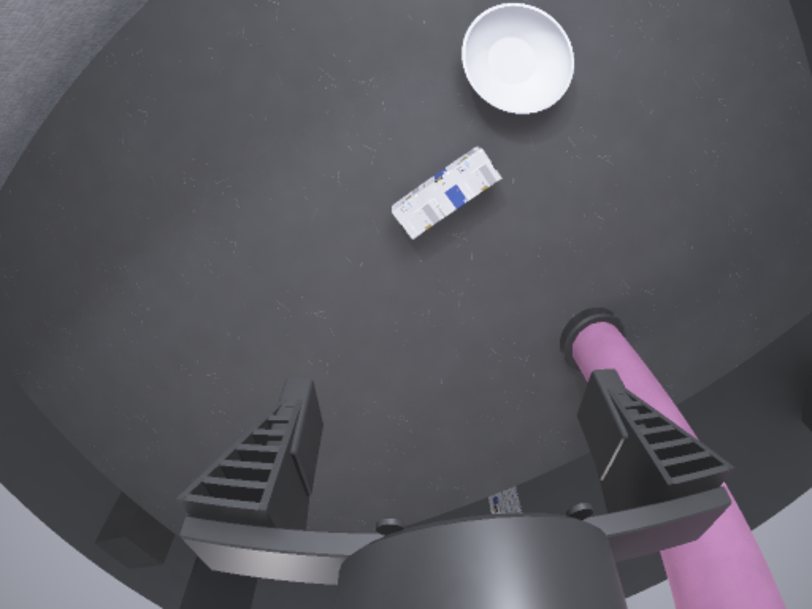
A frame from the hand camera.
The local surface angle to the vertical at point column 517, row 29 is 61°.
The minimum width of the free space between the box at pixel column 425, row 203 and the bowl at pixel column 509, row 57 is 4.4 cm.
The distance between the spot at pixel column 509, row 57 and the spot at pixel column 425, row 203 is 17.7 cm.
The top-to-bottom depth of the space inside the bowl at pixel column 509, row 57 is 2.8 cm.
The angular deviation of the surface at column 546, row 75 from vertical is 58°.
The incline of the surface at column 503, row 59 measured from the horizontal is 0°.
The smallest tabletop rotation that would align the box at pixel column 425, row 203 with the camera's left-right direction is 36°.
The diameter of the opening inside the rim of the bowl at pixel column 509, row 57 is 10.7 cm.
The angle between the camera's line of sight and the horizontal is 63°.
